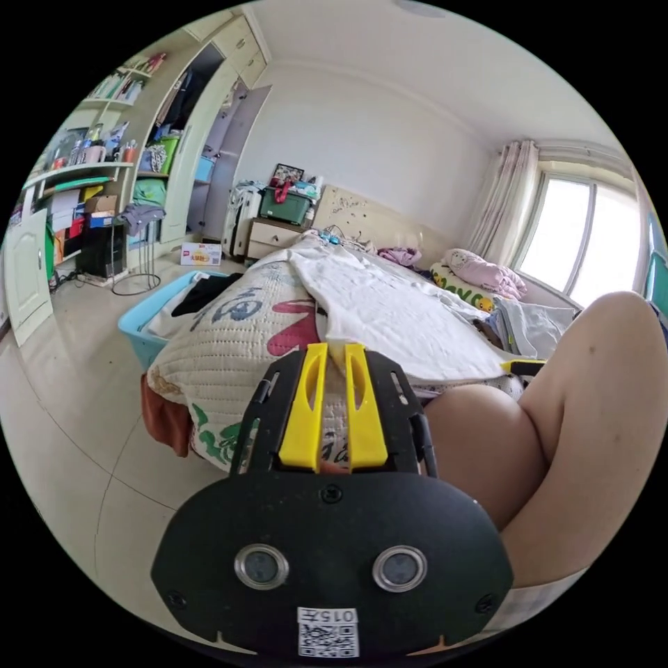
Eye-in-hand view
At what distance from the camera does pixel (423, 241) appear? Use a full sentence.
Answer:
Measured from the camera, pixel (423, 241) is 2363 millimeters away.
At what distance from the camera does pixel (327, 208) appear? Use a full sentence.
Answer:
Measured from the camera, pixel (327, 208) is 2108 millimeters away.
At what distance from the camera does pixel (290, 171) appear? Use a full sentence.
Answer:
Measured from the camera, pixel (290, 171) is 1878 millimeters away.
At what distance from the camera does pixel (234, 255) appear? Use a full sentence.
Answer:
Measured from the camera, pixel (234, 255) is 1915 millimeters away.
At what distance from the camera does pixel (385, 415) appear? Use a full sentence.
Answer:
Measured from the camera, pixel (385, 415) is 75 millimeters away.
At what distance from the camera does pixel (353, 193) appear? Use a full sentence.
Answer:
Measured from the camera, pixel (353, 193) is 2054 millimeters away.
